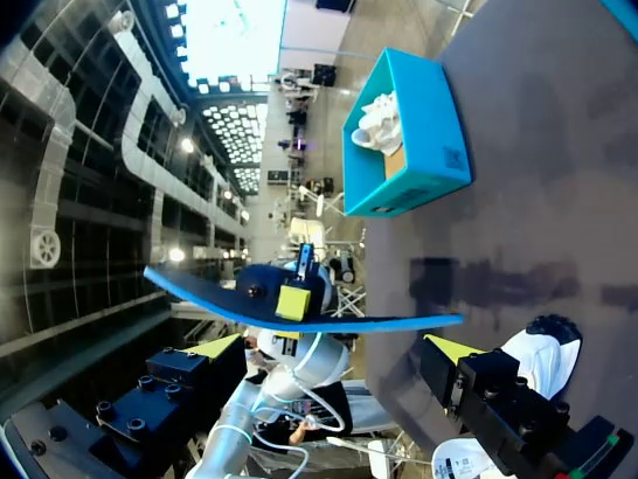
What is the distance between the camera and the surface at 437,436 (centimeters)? 38.2 centimeters
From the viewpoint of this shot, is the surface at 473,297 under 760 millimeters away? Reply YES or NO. YES
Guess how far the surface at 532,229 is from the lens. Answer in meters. 0.246 meters
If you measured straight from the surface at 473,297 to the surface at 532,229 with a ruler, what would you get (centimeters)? 17.0 centimeters
